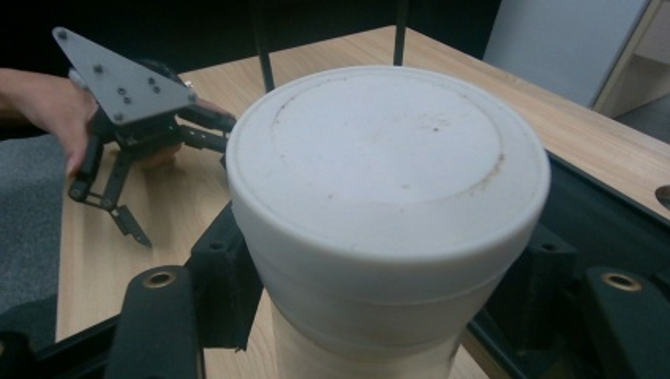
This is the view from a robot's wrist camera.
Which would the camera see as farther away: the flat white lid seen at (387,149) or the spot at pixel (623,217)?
As for the flat white lid seen at (387,149) and the spot at pixel (623,217), the farther away is the spot at pixel (623,217).
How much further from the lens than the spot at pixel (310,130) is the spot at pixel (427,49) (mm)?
The depth gap between the spot at pixel (310,130) and the farther spot at pixel (427,49) is 483 millimetres.
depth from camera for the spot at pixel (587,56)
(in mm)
The estimated depth of the spot at pixel (587,56) from the camera is 1357 millimetres.
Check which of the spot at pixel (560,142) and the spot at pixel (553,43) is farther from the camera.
Measured from the camera, the farther of the spot at pixel (560,142) and the spot at pixel (553,43) is the spot at pixel (553,43).
